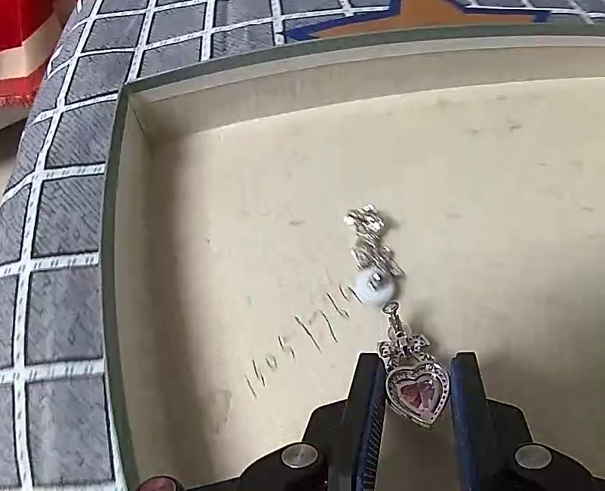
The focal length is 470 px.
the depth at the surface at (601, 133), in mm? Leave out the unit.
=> 182
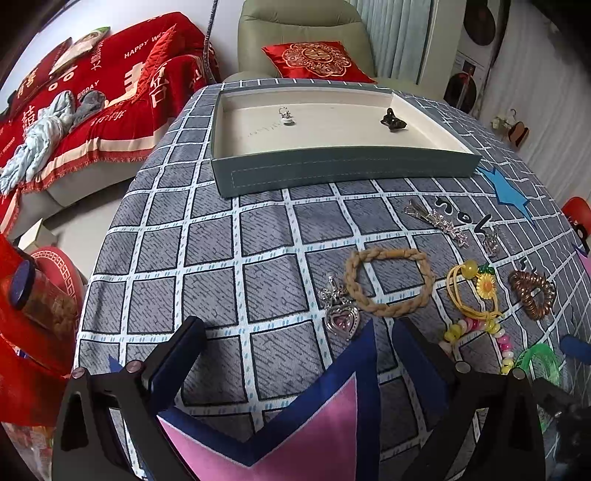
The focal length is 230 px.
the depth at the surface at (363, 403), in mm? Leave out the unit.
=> 90
